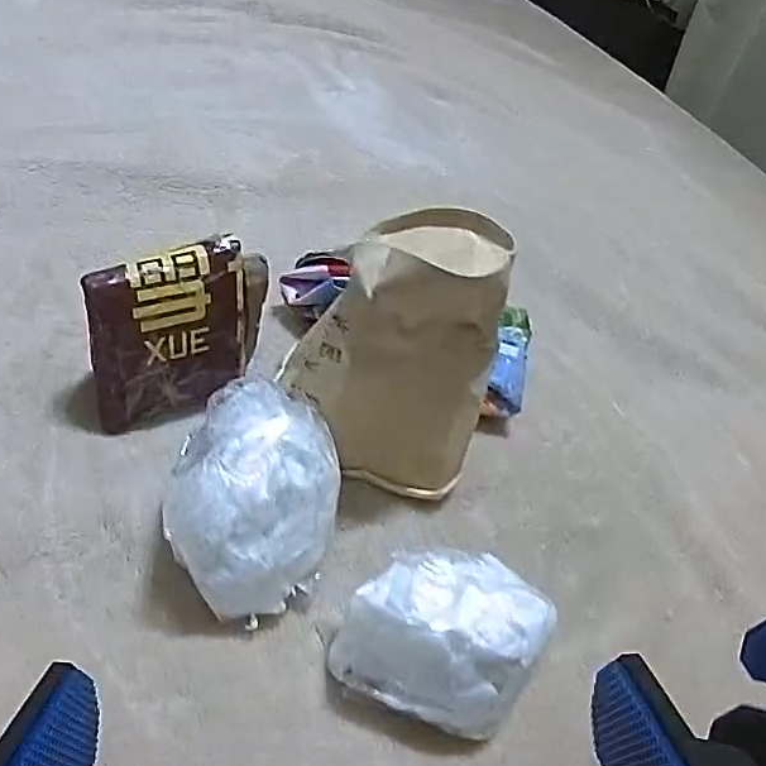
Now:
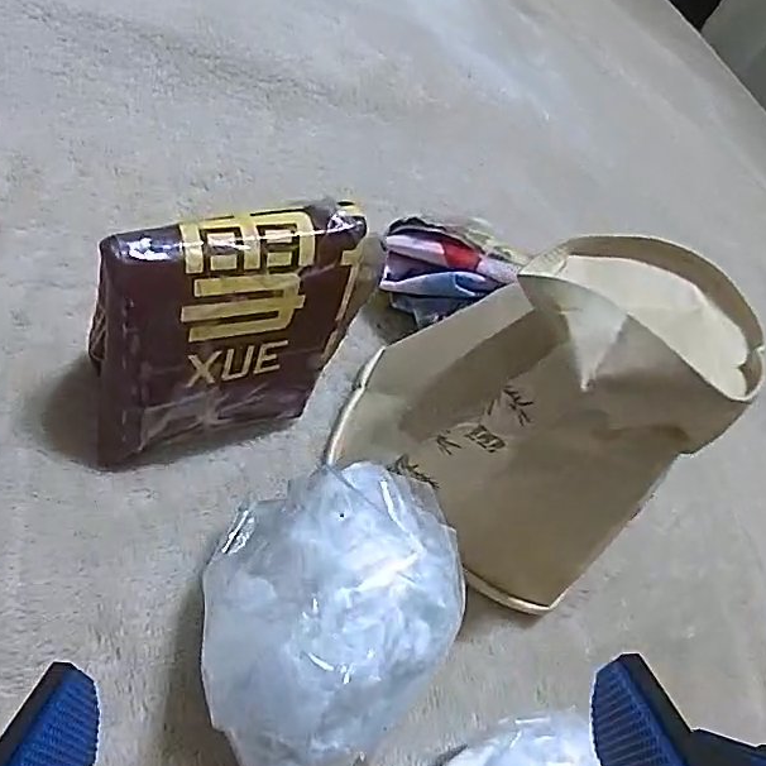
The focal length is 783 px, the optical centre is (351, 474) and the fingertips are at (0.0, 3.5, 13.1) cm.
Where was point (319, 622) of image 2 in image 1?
[219, 460]
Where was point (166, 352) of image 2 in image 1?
[130, 343]
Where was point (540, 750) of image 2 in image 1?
[414, 561]
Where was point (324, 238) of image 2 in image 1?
[214, 256]
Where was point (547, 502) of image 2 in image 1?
[402, 402]
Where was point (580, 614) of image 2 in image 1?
[481, 507]
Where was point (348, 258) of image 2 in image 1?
[232, 267]
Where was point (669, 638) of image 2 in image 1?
[573, 525]
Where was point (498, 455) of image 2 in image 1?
[342, 363]
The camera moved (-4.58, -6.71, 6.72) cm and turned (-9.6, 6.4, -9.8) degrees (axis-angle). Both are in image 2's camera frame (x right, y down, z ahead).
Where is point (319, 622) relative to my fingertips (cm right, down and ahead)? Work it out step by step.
Match in image 1: (219, 460)
Lens distortion: small
Without the rotation = (219, 460) rotated by (9.6, -6.4, 9.8) degrees = (140, 294)
Shift in y = 294 - 622 = -328 px
Pixels from centre = 294 - 474 = -180 px
Depth = (focal length * move down - pixels from centre * move ahead) / shift = (783 * (-6.71) - (-180) * 6.72) / (-328) = (-5253.93 - (-1209.6)) / (-328) = -4044.33 / (-328) = 12.3 cm
Right of the camera = (x - centre x) * depth / focal length = (319 - 351) * 12.3 / 783 = -0.5 cm
Down from the camera = (y - centre y) * depth / focal length = (622 - 474) * 12.3 / 783 = 2.3 cm
From the fingertips = (right, down, depth) - fingertips = (-0.5, 2.3, 12.3) - (0.0, 3.5, 13.1) = (-0.5, -1.2, -0.8) cm
Between the fingers? maybe
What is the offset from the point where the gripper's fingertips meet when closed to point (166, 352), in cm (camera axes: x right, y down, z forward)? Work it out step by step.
Match in image 1: (130, 343)
Lens distortion: small
Without the rotation = (130, 343) rotated by (9.6, -6.4, 9.8) degrees = (59, 148)
Shift in y = 148 - 352 = -204 px
Pixels from centre = 148 - 474 = -326 px
Depth = (focal length * move down - pixels from centre * move ahead) / shift = (783 * (-6.71) - (-326) * 6.72) / (-204) = (-5253.93 - (-2190.72)) / (-204) = -3063.21 / (-204) = 15.0 cm
Right of the camera = (x - centre x) * depth / focal length = (166 - 351) * 15.0 / 783 = -3.5 cm
Down from the camera = (y - centre y) * depth / focal length = (352 - 474) * 15.0 / 783 = -2.3 cm
From the fingertips = (right, down, depth) - fingertips = (-3.5, -2.3, 15.0) - (0.0, 3.5, 13.1) = (-3.5, -5.8, 1.9) cm
Between the fingers? no
